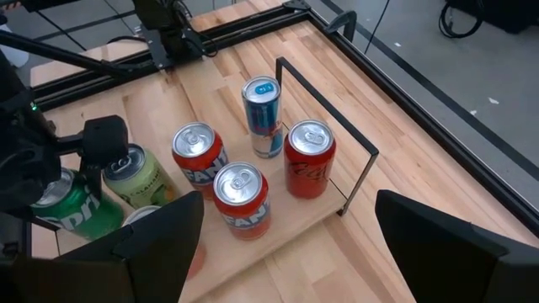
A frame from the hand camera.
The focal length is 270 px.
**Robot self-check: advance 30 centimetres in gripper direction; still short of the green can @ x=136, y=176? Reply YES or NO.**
NO

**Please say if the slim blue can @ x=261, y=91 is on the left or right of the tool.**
left

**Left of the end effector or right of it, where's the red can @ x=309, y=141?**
right

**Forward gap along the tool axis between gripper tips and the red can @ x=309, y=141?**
22 centimetres

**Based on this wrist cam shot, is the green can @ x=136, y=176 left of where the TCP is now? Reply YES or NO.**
YES

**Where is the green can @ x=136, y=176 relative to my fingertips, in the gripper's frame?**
17 centimetres to the left, 8 centimetres down and 20 centimetres forward

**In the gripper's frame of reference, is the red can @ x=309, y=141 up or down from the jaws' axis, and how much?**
5 centimetres down

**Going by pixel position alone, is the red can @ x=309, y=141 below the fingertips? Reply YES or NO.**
NO

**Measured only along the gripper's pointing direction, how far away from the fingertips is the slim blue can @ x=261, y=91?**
28 centimetres

